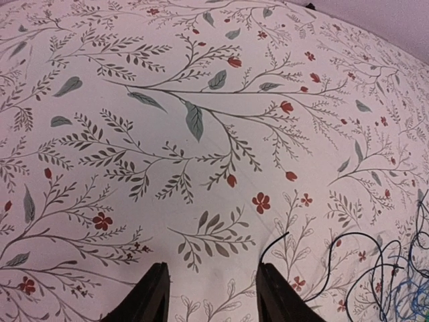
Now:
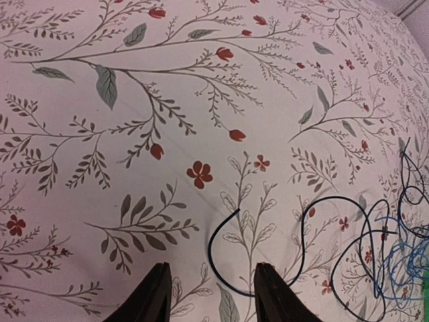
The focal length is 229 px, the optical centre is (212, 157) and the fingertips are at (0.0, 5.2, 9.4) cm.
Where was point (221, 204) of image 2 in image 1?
[273, 227]
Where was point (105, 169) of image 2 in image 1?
[190, 188]
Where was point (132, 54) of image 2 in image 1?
[215, 96]
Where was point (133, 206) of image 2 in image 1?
[209, 220]
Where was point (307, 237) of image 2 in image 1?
[332, 262]
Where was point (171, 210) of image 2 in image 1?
[237, 227]
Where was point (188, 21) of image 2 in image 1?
[259, 74]
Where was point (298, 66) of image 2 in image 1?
[342, 122]
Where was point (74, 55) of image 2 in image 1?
[166, 88]
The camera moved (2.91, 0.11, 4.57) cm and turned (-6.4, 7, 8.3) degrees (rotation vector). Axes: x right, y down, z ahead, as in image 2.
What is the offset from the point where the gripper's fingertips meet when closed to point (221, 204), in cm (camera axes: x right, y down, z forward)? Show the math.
Match in image 1: (273, 227)
Lens distortion: too large to triangulate
Estimated depth ≈ 14.4 cm
Right of the camera = (x - centre x) · depth / focal length = (221 - 212) · 14.4 / 229 = 0.6 cm
Down from the camera = (y - centre y) · depth / focal length = (204 - 157) · 14.4 / 229 = 3.0 cm
Offset = (right, down, depth) - fingertips = (0.6, 3.0, 14.4) - (0.0, 5.2, 9.4) = (0.6, -2.2, 5.0) cm
Between the fingers? no
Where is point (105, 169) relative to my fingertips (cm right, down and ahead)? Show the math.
Match in image 1: (190, 188)
Lens distortion: too large to triangulate
Estimated depth ≈ 13.0 cm
Right of the camera ≈ -6.6 cm
Down from the camera ≈ 0.7 cm
Offset = (right, down, depth) - fingertips = (-6.6, 0.7, 13.0) - (0.0, 5.2, 9.4) = (-6.6, -4.5, 3.6) cm
Between the fingers? no
